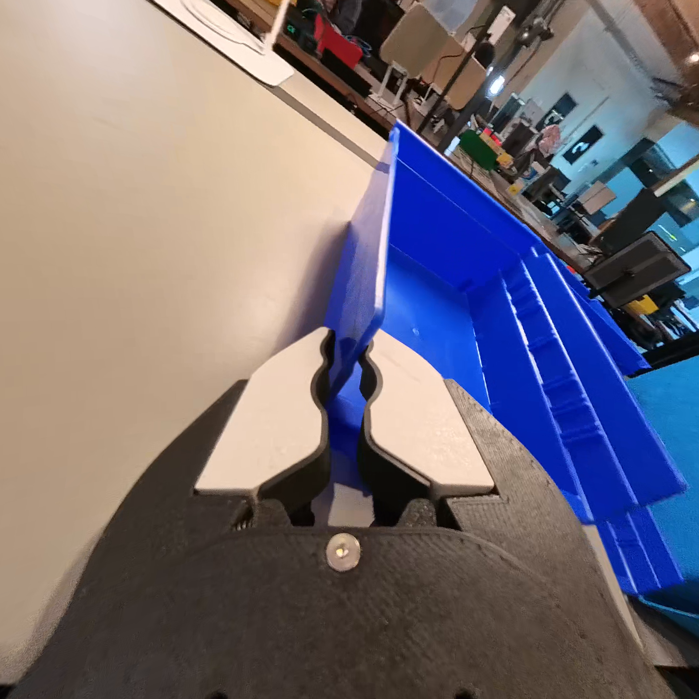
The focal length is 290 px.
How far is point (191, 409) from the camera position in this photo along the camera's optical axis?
0.488 feet

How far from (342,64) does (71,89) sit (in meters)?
1.584

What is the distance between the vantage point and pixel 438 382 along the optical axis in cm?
9.4

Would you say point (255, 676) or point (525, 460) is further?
point (525, 460)

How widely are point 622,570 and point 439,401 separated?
1.729 ft

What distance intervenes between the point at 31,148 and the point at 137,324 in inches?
5.33

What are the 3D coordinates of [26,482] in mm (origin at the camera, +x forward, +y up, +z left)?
(107, -48, 118)

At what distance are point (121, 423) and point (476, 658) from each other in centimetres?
15.0

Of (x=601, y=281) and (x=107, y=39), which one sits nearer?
(x=107, y=39)

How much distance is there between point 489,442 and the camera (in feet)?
0.242

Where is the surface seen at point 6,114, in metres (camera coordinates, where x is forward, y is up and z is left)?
(0.179, 0.144, 0.210)

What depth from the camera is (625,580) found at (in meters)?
0.381

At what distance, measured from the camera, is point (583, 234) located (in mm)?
4263

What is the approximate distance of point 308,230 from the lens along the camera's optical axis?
11.27 inches

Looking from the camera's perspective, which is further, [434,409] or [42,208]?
[42,208]

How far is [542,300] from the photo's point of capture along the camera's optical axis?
300mm

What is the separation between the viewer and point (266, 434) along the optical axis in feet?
0.249
